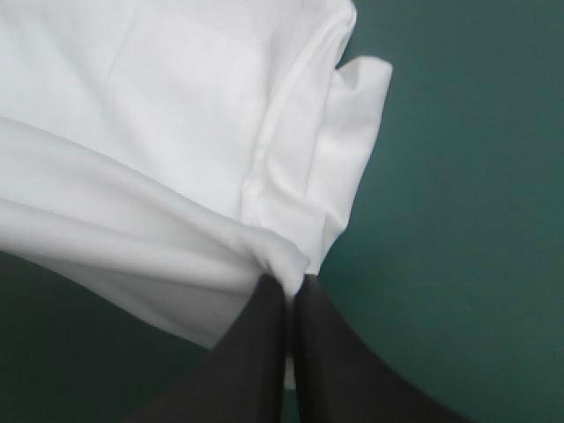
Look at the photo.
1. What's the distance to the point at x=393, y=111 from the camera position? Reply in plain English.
The depth is 25.9 cm.
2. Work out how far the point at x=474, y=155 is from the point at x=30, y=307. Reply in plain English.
Close to 27.6 cm.
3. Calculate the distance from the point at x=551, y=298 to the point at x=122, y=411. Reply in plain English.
approx 25.1 cm
